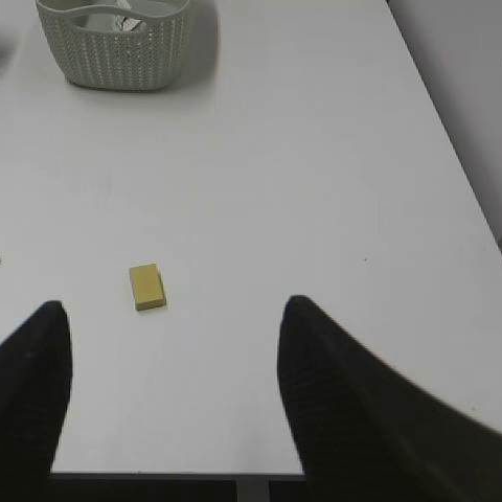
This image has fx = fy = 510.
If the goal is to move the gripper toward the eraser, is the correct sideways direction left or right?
left
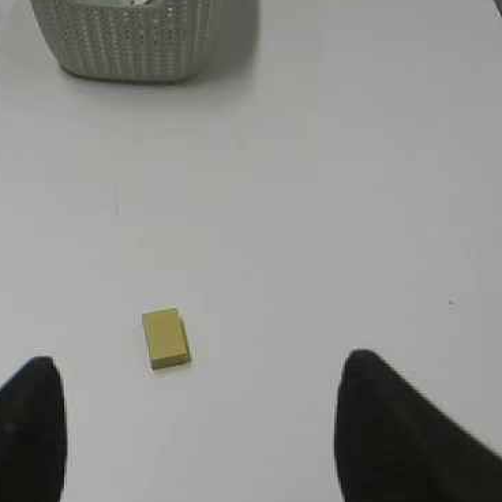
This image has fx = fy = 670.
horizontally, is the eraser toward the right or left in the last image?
left
